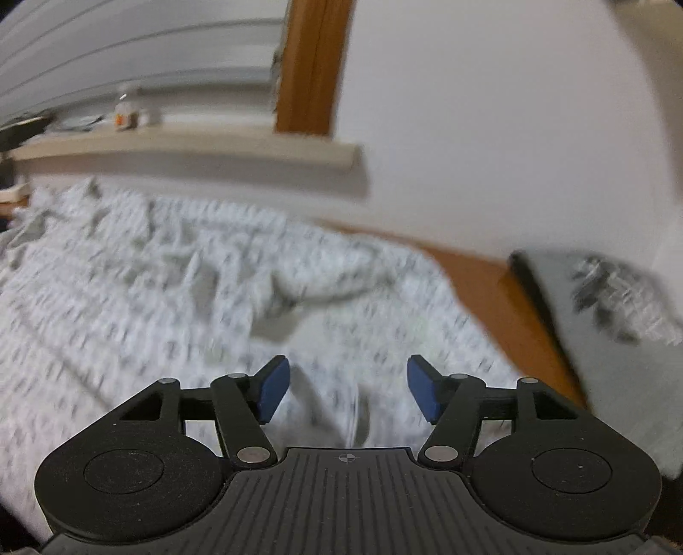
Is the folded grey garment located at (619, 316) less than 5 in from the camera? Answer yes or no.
No
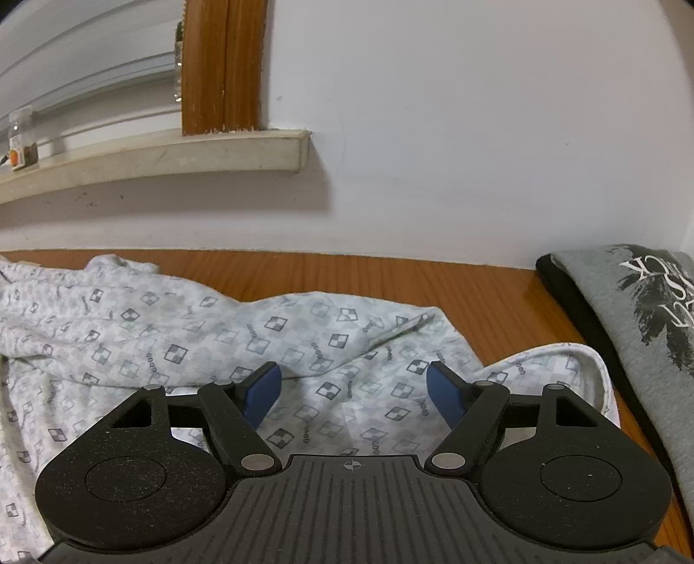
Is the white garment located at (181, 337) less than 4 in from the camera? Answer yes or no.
No
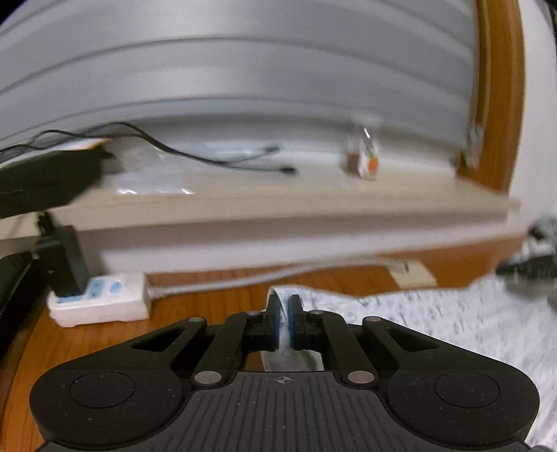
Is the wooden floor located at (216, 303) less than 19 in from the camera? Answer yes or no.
Yes
